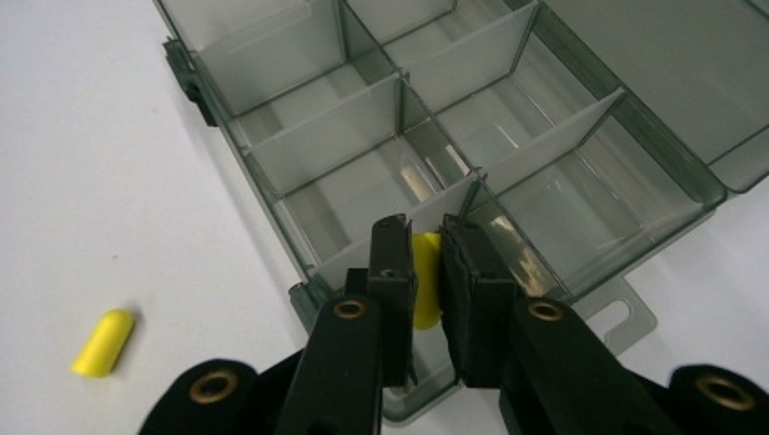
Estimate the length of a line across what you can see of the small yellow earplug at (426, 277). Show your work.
Actual size ≈ 2.2 cm
Opposite edges: (426, 232), (426, 328)
Apparent size = 328 - 232 = 96 px
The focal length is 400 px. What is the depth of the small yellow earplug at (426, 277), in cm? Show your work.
Distance from the camera = focal length · actual size / apparent size = 400 · 2.2 / 96 = 9.2 cm
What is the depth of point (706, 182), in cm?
13.0
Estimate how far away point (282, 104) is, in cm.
18.9
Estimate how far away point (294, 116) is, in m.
0.187
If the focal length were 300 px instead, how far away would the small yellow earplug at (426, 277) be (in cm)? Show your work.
Distance from the camera = focal length · actual size / apparent size = 300 · 2.2 / 96 = 6.9 cm
